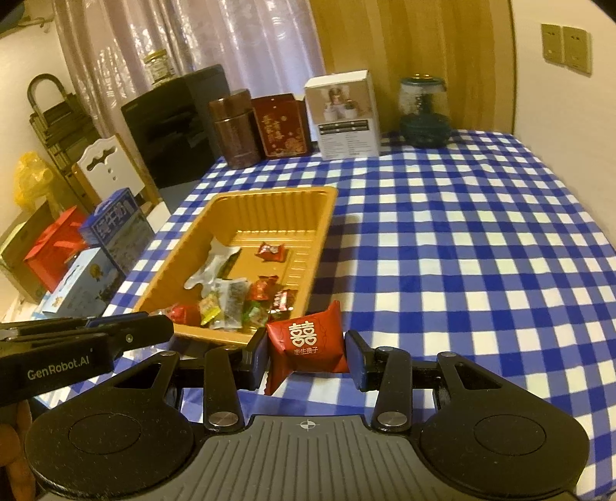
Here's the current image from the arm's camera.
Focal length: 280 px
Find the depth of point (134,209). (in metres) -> around 0.907 m
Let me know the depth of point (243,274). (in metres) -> around 0.417 m
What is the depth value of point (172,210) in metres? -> around 1.094 m
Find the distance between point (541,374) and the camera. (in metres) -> around 0.207 m
